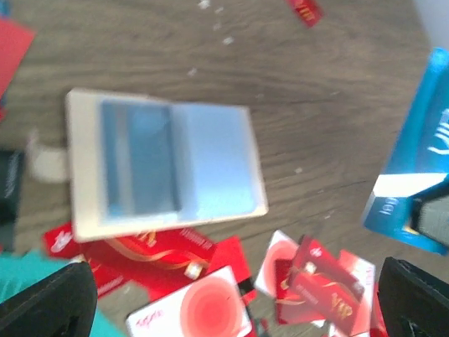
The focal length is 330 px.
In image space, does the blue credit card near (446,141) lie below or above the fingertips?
The blue credit card near (446,141) appears above the fingertips in the image.
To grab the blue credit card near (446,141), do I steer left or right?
The blue credit card near (446,141)? right.
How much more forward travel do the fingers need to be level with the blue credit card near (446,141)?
Still 6.6 centimeters.
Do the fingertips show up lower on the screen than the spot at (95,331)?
No.
